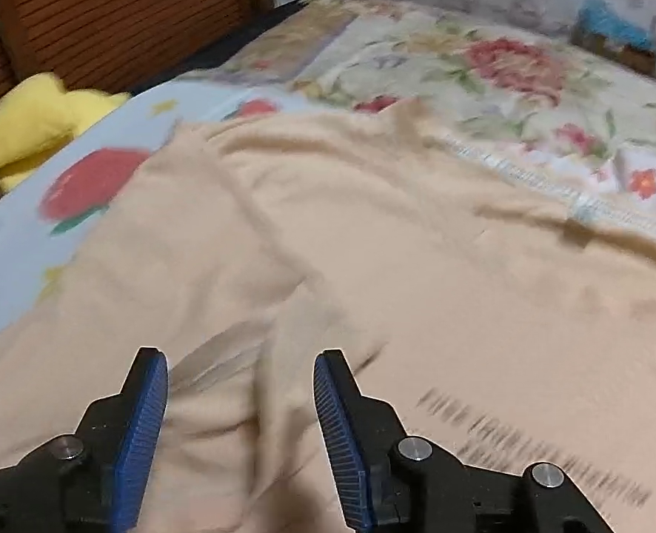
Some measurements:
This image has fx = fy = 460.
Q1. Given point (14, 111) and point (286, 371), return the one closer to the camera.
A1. Point (286, 371) is nearer.

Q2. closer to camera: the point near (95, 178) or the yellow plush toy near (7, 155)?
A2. Pretty sure it's the point near (95, 178).

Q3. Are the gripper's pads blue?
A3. Yes, they're blue.

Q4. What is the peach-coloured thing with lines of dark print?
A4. It's a piece of clothing, apparently a shirt.

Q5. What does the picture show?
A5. A two-fingered gripper is over a peach-coloured garment spread on patterned bedding, with a soft yellow item off to the left.

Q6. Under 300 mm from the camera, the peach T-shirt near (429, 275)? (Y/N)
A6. Y

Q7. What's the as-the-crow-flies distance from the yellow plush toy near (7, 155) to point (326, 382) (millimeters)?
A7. The distance is about 479 mm.

